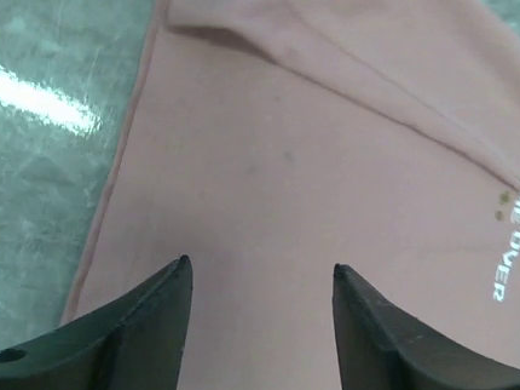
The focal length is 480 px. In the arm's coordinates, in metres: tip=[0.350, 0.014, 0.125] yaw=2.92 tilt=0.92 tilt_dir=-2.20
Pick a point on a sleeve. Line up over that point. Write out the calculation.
Sleeve: at (347, 6)
Spot straight below the gripper: (173, 238)
Offset right in the image ≈ 0.100 m
Offset up in the image ≈ 0.132 m
Image right, in the arm's axes = (cos(yaw), sin(yaw)) = (cos(2.92), sin(2.92)) = (-0.976, 0.220)
Image up, in the arm's axes = (-sin(yaw), cos(yaw)) = (-0.220, -0.976)
Move = offset right × image right + offset up × image up = 0.100 × (-0.976, 0.220) + 0.132 × (-0.220, -0.976) = (-0.127, -0.107) m
Target = tip + move = (0.350, 0.014) + (-0.127, -0.107) = (0.223, -0.093) m
Length of the move = √((-0.127)² + (-0.107)²) = 0.166 m
Lined up already (within 0.02 m)? 0.166 ≥ 0.02, so no
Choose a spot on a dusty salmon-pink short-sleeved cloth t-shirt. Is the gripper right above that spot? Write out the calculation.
Dusty salmon-pink short-sleeved cloth t-shirt: at (334, 110)
Spot straight below the gripper: (173, 238)
Offset right in the image ≈ 0.095 m
Offset up in the image ≈ 0.072 m
Image right, in the arm's axes = (cos(yaw), sin(yaw)) = (cos(2.92), sin(2.92)) = (-0.976, 0.220)
Image up, in the arm's axes = (-sin(yaw), cos(yaw)) = (-0.220, -0.976)
Move = offset right × image right + offset up × image up = 0.095 × (-0.976, 0.220) + 0.072 × (-0.220, -0.976) = (-0.109, -0.049) m
Target = tip + move = (0.350, 0.014) + (-0.109, -0.049) = (0.241, -0.035) m
Length of the move = √((-0.109)² + (-0.049)²) = 0.120 m
Lined up (within 0.02 m)? 0.120 ≥ 0.02, so no
